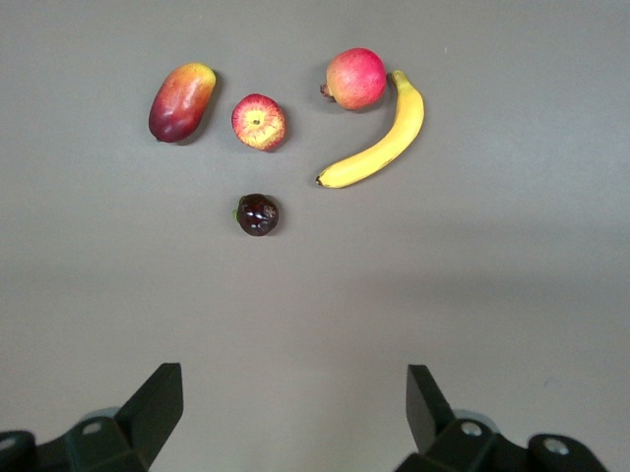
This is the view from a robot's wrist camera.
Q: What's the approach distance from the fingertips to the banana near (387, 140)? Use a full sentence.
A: The gripper's remaining advance to be level with the banana near (387, 140) is 0.375 m.
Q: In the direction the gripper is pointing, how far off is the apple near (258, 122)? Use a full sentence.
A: In the pointing direction, the distance still to close between the jaws and the apple near (258, 122) is 0.352 m.
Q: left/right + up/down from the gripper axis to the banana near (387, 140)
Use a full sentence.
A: In the gripper frame, pointing the fingers straight at the banana near (387, 140) calls for a shift of 0.105 m right and 0.168 m up.
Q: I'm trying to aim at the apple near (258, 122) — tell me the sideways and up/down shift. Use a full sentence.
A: Aiming the tool tip at the apple near (258, 122) without moving forward requires 0.069 m left and 0.186 m up.
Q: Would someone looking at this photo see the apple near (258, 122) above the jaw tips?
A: Yes.
